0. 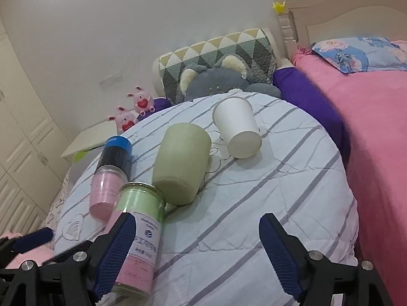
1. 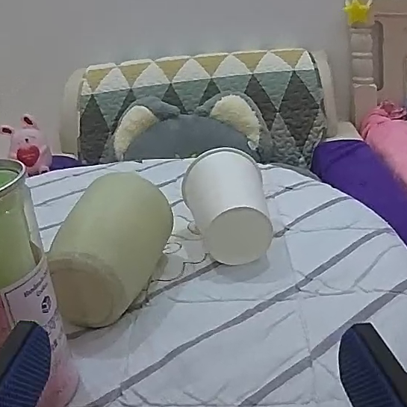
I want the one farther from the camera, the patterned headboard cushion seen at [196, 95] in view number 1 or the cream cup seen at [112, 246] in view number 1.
the patterned headboard cushion
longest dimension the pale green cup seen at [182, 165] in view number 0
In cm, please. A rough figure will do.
12 centimeters
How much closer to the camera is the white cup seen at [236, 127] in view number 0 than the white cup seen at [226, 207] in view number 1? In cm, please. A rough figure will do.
6 centimeters
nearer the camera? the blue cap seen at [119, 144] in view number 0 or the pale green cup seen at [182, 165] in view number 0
the pale green cup
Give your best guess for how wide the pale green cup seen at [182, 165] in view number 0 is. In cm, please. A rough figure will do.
7 centimeters
